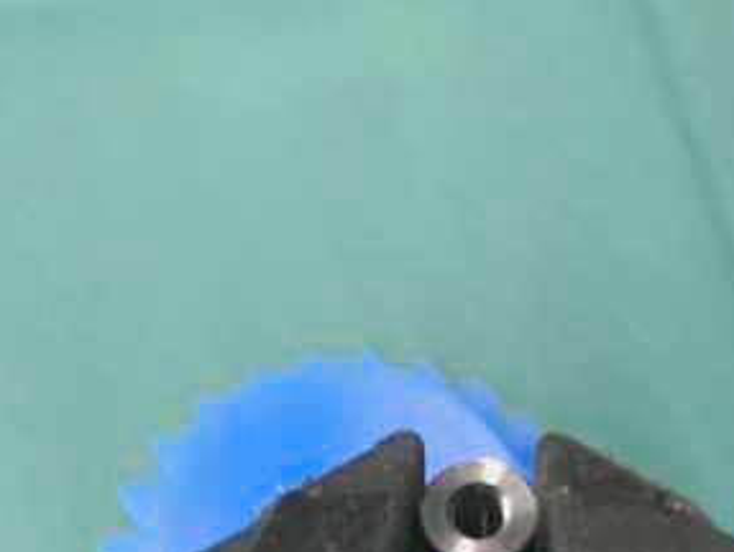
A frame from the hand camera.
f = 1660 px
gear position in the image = (244, 476)
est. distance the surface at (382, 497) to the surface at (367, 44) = 23.6 cm
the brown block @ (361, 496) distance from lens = not visible
